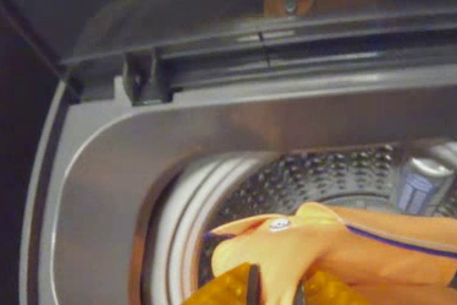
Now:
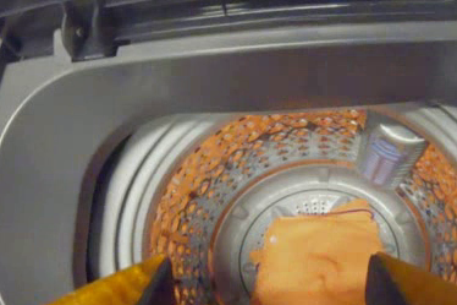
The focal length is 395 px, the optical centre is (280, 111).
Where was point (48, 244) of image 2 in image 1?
[104, 269]
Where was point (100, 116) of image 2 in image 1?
[155, 156]
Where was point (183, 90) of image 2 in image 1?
[230, 131]
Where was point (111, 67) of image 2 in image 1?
[167, 112]
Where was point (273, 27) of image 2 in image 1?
[312, 75]
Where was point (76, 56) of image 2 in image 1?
[135, 101]
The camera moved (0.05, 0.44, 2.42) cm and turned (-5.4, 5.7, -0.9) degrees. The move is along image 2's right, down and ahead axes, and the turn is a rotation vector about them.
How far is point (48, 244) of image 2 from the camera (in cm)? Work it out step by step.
Match in image 1: (104, 269)
Lens distortion: too large to triangulate
Estimated depth ~ 19.4 cm
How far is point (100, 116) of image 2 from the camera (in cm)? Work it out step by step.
Match in image 1: (155, 156)
Lens distortion: too large to triangulate
Estimated depth ~ 22.1 cm
